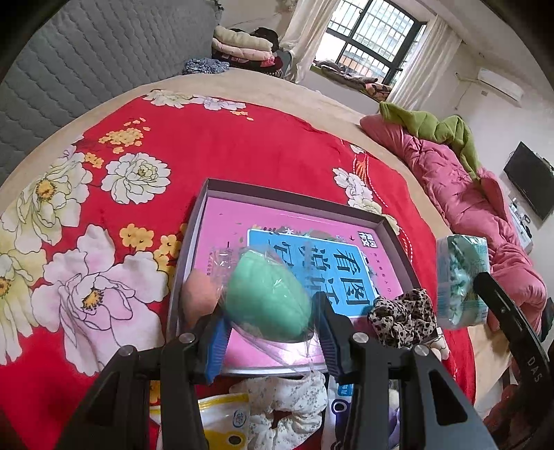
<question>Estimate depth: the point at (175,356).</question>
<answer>6.4 cm</answer>
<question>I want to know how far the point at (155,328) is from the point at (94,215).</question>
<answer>15.5 cm</answer>
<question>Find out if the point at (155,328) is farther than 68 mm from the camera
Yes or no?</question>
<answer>Yes</answer>
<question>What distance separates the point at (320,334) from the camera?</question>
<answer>9.7 cm</answer>
